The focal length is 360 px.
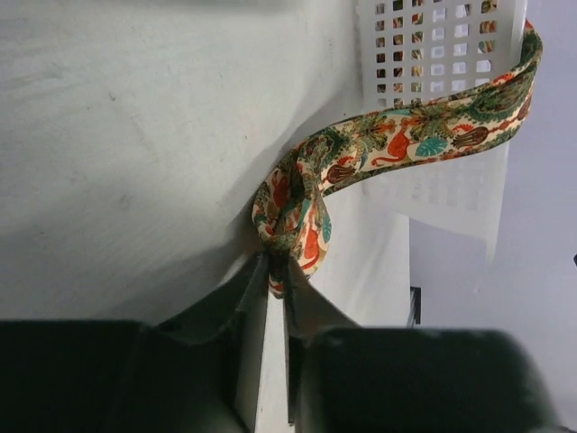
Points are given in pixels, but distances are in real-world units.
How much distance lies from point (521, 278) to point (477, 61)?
1.504ft

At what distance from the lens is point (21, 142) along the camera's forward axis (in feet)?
0.27

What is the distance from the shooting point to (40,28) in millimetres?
83

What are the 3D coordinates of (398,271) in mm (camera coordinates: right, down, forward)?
(161, 72, 507)

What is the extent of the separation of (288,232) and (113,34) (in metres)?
0.09

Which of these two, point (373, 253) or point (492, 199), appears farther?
point (373, 253)

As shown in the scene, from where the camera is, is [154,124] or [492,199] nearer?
[154,124]

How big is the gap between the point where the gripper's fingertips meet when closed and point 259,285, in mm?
45

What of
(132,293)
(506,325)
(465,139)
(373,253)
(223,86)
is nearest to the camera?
(132,293)

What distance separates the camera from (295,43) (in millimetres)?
190

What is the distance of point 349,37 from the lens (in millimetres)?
258

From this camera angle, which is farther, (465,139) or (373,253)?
(373,253)

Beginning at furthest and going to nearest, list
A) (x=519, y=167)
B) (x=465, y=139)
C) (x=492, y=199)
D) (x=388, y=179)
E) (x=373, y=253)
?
(x=519, y=167), (x=373, y=253), (x=388, y=179), (x=492, y=199), (x=465, y=139)

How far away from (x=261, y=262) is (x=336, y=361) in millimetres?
98

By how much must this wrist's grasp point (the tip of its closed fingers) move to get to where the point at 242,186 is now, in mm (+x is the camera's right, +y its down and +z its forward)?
(-15, -33, 10)

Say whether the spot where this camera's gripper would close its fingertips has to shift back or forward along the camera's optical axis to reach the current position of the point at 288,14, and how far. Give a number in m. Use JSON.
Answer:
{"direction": "forward", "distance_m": 0.031}

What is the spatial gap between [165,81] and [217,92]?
2.7cm

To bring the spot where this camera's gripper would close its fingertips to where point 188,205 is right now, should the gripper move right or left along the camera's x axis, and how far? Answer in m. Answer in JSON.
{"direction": "left", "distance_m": 0.031}

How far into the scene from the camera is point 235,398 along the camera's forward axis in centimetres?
6.1

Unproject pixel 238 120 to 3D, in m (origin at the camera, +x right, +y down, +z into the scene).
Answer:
(-0.021, -0.043, 0.153)

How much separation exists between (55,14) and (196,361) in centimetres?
9.1

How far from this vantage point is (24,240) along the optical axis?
8.4 centimetres

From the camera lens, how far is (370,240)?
0.36 meters

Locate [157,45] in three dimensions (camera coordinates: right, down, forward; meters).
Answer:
(-0.041, -0.056, 0.112)

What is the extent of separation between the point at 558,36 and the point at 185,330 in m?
0.51

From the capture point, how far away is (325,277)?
0.26 meters

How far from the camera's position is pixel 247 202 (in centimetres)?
16.5
